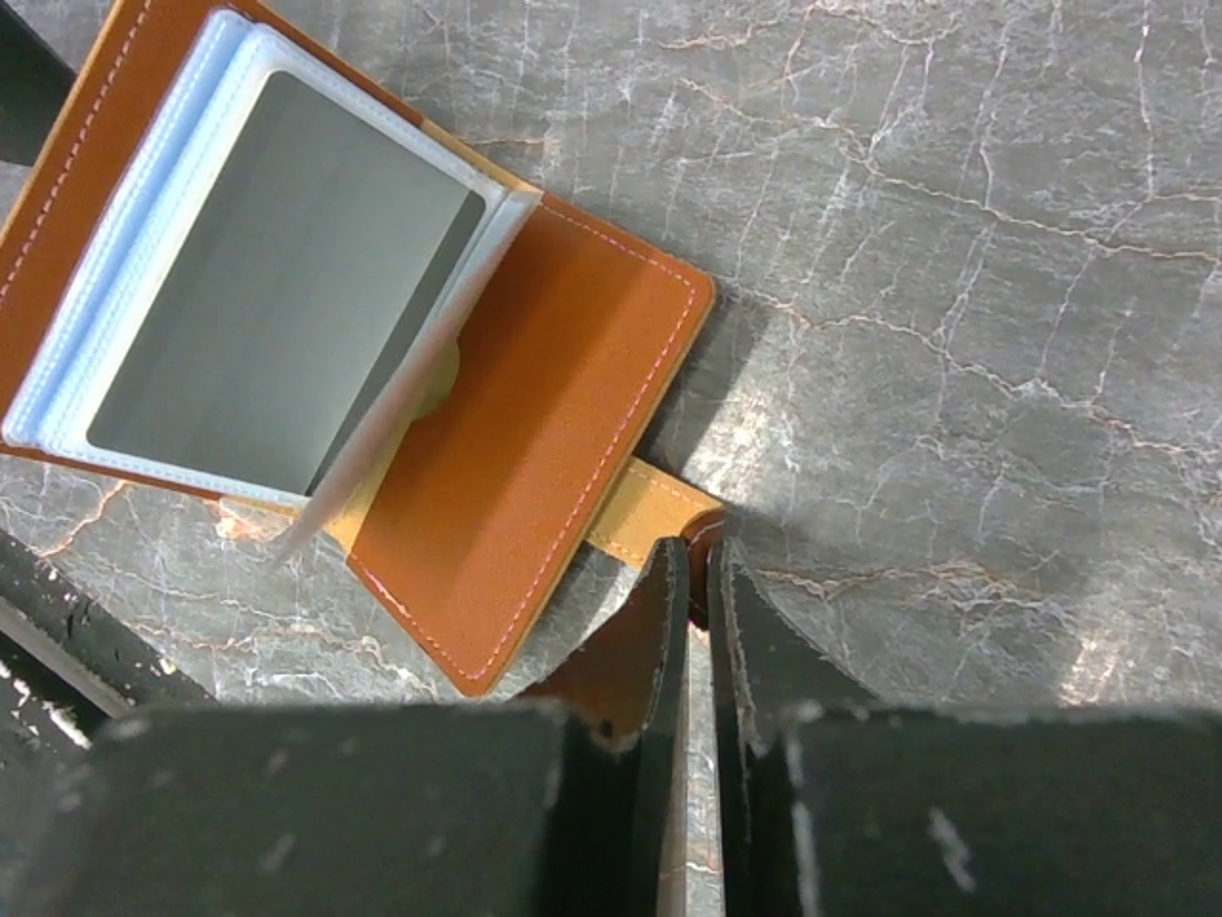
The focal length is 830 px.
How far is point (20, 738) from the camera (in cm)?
24.9
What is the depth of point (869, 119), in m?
0.178
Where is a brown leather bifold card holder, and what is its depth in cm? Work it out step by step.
Pixel: (300, 323)
Edge pixels: (27, 186), (698, 530)
Size in the image = sqrt((698 - 27)^2 + (530 - 186)^2) = 754 px
Real size: about 13.9 cm
Distance from the camera = focal length * real size / size in the image = 830 * 13.9 / 754 = 15.3 cm
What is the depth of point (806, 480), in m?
0.176
